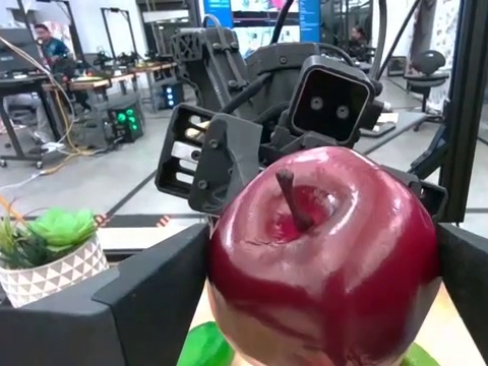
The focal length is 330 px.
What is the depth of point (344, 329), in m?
0.083
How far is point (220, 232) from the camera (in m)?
0.099
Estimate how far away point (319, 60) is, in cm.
20.9
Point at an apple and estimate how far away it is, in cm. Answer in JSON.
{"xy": [323, 272], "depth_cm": 8.3}
